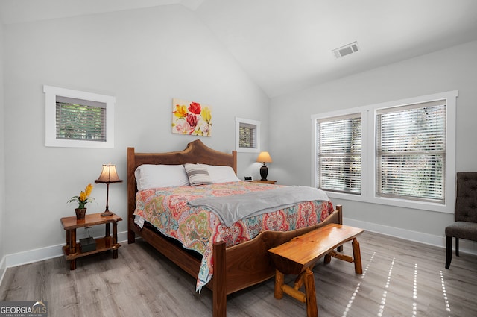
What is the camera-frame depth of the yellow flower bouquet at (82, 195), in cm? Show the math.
Opposite edges: (67, 203), (92, 184)
Real span across the view ≈ 35.0 cm
Apparent span = √((92 - 67)² + (203 - 184)²) = 31 px
Focal length ≈ 240 px
Distance from the camera = focal length × real span / apparent span = 240 × 35.0 / 31 = 271.0 cm
